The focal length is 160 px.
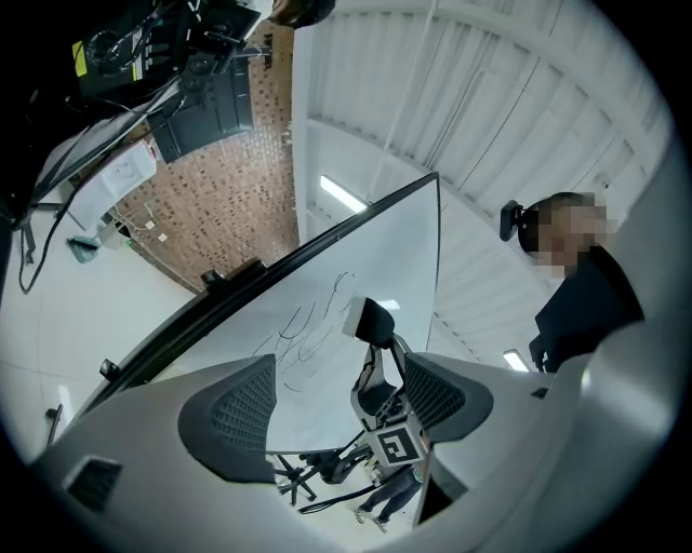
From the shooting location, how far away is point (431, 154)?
1269 millimetres

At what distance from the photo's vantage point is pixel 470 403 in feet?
0.118

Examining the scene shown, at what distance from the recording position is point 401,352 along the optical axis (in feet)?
0.739

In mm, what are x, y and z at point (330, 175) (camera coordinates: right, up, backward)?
(-194, 1542, -2351)

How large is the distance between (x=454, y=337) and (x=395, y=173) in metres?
2.796

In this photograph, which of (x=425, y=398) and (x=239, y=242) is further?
(x=239, y=242)

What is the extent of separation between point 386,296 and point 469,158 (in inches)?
63.46

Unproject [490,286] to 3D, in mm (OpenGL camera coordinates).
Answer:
(1766, -167, -1557)

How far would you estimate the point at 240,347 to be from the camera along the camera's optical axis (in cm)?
18.9

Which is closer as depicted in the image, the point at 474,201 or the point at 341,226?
the point at 341,226

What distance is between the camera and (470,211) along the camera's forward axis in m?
1.189

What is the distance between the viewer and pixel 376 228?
0.996 feet

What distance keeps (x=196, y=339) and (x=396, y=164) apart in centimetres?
187.9

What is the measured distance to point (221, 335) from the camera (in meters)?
0.168

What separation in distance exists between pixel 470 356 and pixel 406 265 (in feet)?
10.669

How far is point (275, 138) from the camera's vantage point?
5.543 ft

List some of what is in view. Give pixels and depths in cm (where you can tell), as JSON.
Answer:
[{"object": "ribbed ceiling", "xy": [508, 97]}, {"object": "brick wall", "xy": [215, 205], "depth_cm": 175.3}]

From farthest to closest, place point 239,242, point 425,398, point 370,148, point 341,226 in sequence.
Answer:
point 239,242 > point 370,148 > point 341,226 > point 425,398
